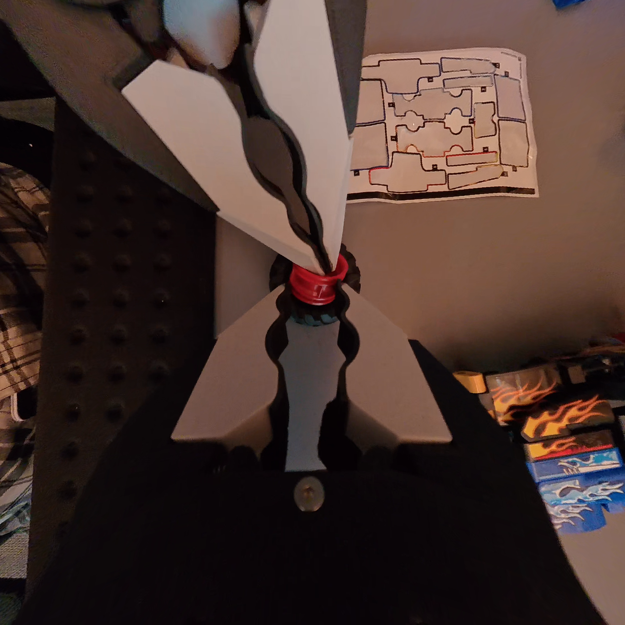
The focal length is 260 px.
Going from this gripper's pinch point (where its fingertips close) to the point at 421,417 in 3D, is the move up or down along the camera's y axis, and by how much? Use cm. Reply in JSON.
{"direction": "down", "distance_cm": 4.2}

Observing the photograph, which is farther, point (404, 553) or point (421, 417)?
point (421, 417)

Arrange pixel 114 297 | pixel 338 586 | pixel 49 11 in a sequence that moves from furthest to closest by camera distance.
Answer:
1. pixel 114 297
2. pixel 49 11
3. pixel 338 586

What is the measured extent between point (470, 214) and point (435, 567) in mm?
200

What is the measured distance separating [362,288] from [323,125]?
104 mm

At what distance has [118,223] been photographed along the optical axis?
0.159 m

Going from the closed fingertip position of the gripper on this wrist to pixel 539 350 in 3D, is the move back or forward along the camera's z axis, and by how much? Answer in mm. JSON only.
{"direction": "forward", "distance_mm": 23}

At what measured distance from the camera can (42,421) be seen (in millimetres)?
150

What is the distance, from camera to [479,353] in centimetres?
17.6

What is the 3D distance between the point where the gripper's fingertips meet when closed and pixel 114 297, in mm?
119

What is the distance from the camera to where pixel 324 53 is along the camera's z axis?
8.0 cm

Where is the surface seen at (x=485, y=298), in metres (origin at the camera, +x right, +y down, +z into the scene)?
(0.117, -0.009, 0.178)

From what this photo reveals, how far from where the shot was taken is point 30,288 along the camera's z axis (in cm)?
20.1

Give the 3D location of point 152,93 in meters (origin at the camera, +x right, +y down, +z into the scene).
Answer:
(-0.046, -0.063, 0.076)

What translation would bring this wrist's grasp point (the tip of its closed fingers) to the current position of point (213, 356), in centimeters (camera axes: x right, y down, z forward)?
(-3.3, 2.9, -6.7)

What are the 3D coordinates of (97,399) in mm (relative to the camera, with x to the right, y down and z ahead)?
(-124, 50, 152)

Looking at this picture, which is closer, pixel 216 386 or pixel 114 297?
pixel 216 386

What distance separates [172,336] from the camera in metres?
0.156

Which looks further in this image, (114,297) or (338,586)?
(114,297)

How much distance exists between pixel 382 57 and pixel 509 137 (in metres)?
0.106

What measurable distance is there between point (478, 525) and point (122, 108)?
13.1cm

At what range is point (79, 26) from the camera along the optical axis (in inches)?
2.55

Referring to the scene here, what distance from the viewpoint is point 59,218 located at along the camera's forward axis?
0.522ft

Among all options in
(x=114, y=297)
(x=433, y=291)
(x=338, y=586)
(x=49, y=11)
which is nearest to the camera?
(x=338, y=586)

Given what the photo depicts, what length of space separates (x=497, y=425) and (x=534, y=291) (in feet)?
0.524

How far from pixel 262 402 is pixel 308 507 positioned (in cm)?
2.8

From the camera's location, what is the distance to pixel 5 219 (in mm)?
217
